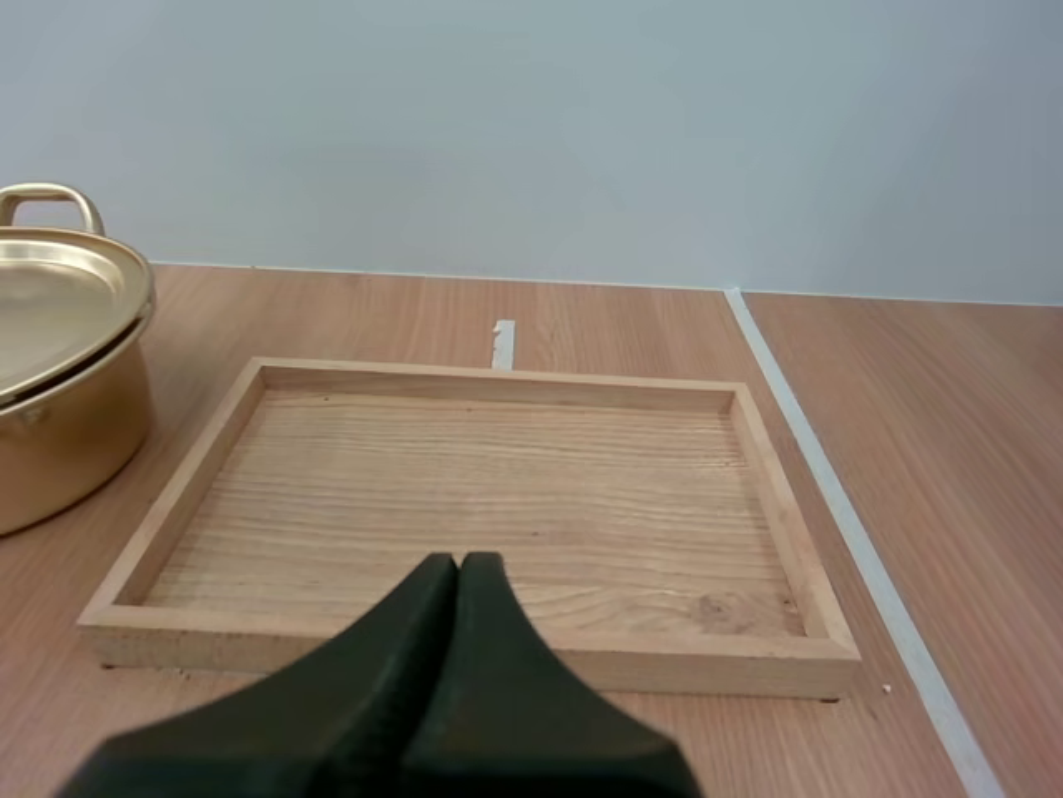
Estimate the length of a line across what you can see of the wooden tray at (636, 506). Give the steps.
Real span ≈ 25.9 cm
Edges: (152, 509), (811, 542)
Span in the image = √((811 - 152)² + (542 - 509)²) = 660 px
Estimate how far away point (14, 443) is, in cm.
23.8
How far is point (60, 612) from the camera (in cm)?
23.8
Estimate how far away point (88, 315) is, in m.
0.273
